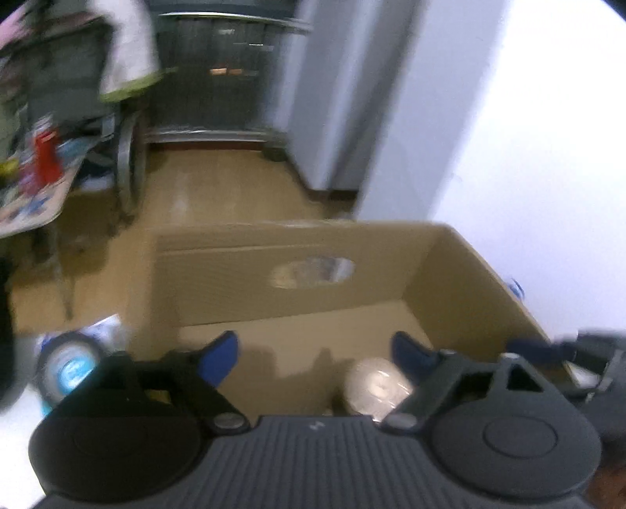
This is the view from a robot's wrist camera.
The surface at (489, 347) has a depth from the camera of 0.234m.
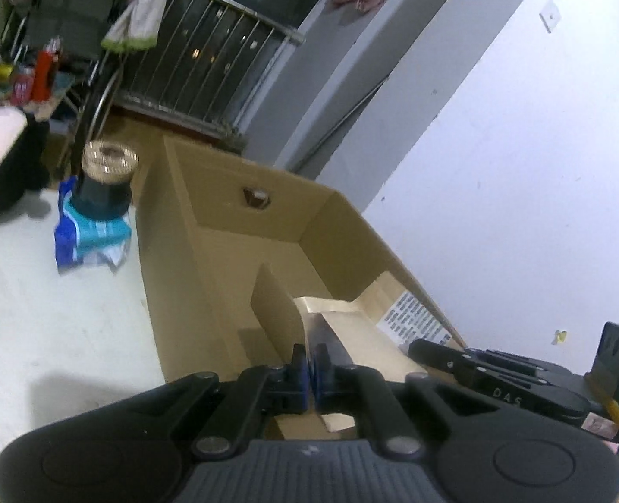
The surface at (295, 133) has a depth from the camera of 1.728m.
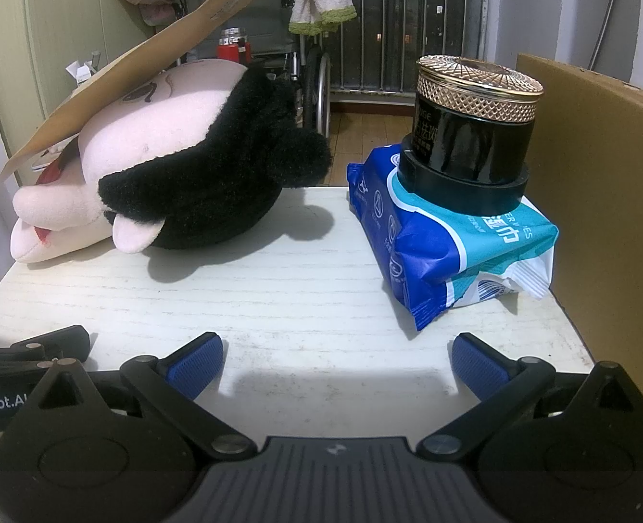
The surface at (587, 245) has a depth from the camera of 0.139m.
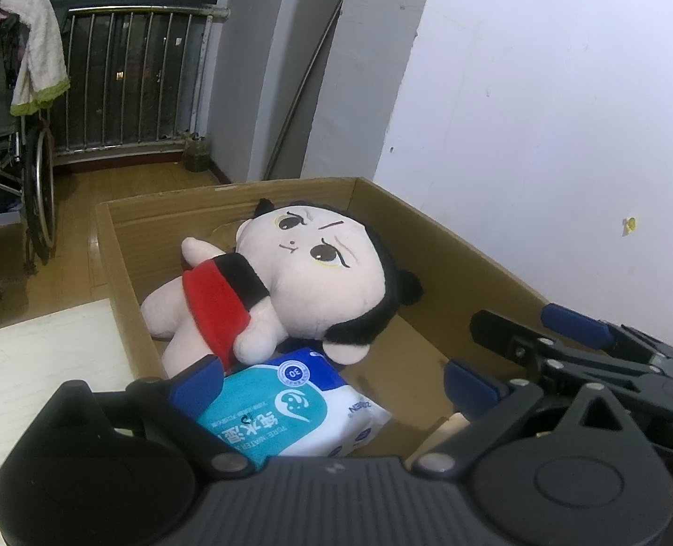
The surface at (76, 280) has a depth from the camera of 1.069m.
